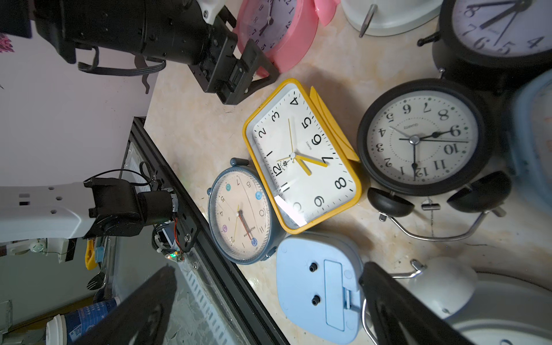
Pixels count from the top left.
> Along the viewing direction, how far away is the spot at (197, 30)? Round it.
The depth is 20 cm.
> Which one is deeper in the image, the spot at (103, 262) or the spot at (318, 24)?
That's the spot at (103, 262).
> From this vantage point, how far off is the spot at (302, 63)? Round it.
It's about 25 cm away.
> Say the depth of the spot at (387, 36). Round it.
Depth: 20 cm.
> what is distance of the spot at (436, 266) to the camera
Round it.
It's 14 cm away.
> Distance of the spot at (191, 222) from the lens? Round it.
Approximately 38 cm.
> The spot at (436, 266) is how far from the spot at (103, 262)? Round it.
roughly 87 cm
